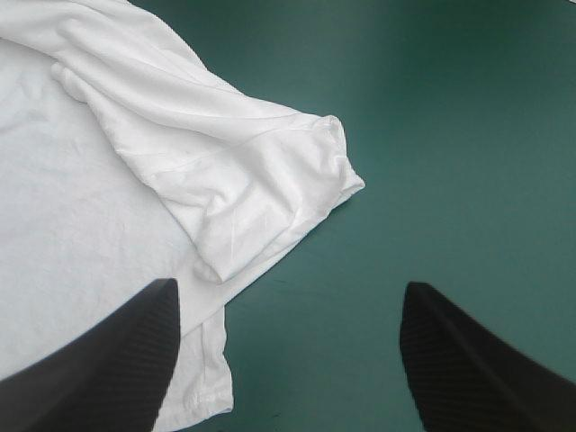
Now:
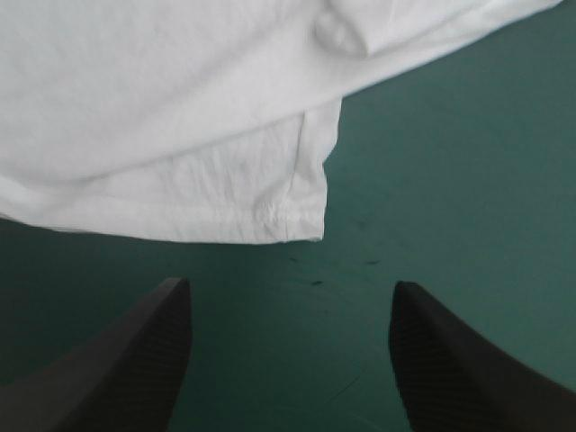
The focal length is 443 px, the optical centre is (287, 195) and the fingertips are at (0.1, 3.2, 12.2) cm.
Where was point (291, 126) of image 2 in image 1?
[195, 335]
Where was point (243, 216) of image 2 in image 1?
[177, 409]
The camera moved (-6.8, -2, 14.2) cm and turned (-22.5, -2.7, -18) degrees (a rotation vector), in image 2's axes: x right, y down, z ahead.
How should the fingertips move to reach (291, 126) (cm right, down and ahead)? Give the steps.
Same point in image 1: (195, 335)
Lens distortion: small
Corrected for the turn = (195, 335) rotated by (22.5, 2.7, 18) degrees = (209, 128)
Shift in x = 209 - 291 = -82 px
Pixels from centre = 209 - 287 = -78 px
Depth = (focal length · move right - pixels from centre · move ahead) / shift = (443 · (-6.8) - (-78) · 14.2) / (-82) = (-3012.4 - (-1107.6)) / (-82) = -1904.8 / (-82) = 23.2 cm
Right of the camera = (x - centre x) · depth / focal length = (291 - 287) · 23.2 / 443 = 0.2 cm
Down from the camera = (y - centre y) · depth / focal length = (126 - 195) · 23.2 / 443 = -3.6 cm
Offset = (right, down, depth) - fingertips = (0.2, -3.6, 23.2) - (0.1, 3.2, 12.2) = (0.1, -6.8, 11.0) cm
Between the fingers? no
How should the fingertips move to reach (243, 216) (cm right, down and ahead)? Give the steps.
Same point in image 1: (177, 409)
Lens distortion: small
Corrected for the turn = (177, 409) rotated by (22.5, 2.7, 18) degrees = (178, 186)
Shift in x = 178 - 243 = -65 px
Pixels from centre = 178 - 287 = -109 px
Depth = (focal length · move right - pixels from centre · move ahead) / shift = (443 · (-6.8) - (-109) · 14.2) / (-65) = (-3012.4 - (-1547.8)) / (-65) = -1464.6 / (-65) = 22.5 cm
Right of the camera = (x - centre x) · depth / focal length = (243 - 287) · 22.5 / 443 = -2.2 cm
Down from the camera = (y - centre y) · depth / focal length = (216 - 195) · 22.5 / 443 = 1.1 cm
Offset = (right, down, depth) - fingertips = (-2.2, 1.1, 22.5) - (0.1, 3.2, 12.2) = (-2.3, -2.1, 10.3) cm
Between the fingers? no
